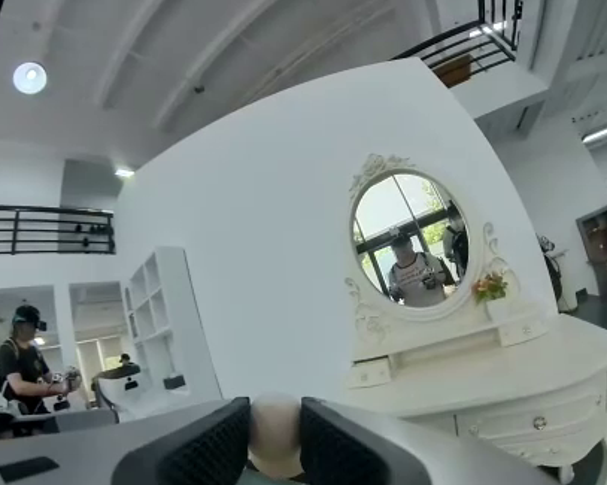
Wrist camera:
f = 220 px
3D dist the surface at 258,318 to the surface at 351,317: 0.580 meters
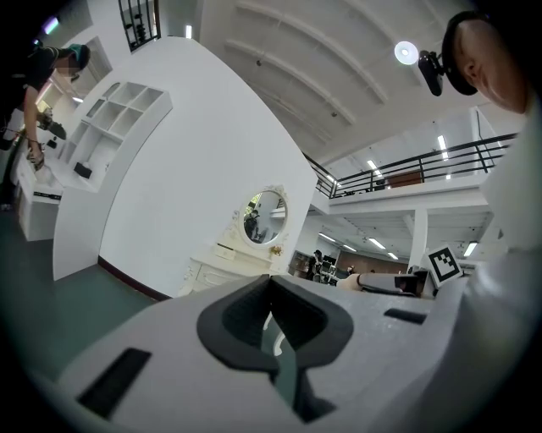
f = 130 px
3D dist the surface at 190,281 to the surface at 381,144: 7.537 meters
